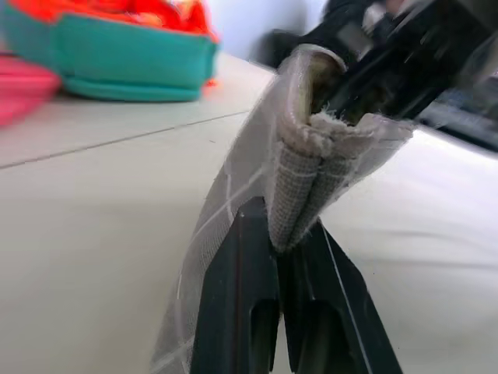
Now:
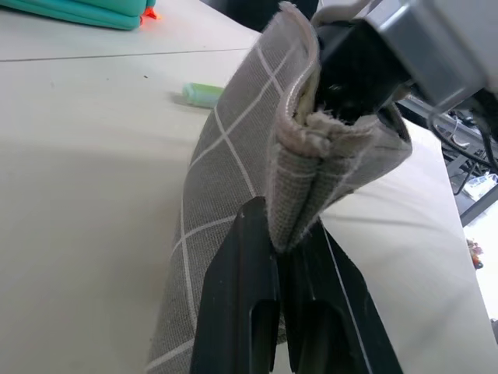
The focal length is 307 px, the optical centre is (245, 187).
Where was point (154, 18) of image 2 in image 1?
[213, 86]
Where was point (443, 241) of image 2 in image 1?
out of view
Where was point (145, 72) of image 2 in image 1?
[204, 136]
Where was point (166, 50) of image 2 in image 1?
[223, 113]
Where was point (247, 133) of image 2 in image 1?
hidden
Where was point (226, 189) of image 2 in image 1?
hidden
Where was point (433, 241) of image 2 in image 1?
out of view
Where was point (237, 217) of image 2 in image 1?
on the gripper
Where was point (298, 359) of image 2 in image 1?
on the gripper
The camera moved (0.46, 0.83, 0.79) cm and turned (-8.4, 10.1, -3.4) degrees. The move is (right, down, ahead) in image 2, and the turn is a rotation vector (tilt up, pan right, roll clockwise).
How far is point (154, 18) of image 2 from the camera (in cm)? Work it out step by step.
In image 1: (213, 86)
Lens distortion: small
Corrected for the turn = (213, 86) rotated by (8.4, -10.1, 3.4) degrees = (161, 25)
Parallax in x = 161 - 154 = 7 px, too small to triangulate
Depth by eye: about 46.5 cm
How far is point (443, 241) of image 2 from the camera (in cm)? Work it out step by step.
In image 1: out of view, so can't triangulate
Depth by eye: about 29.2 cm
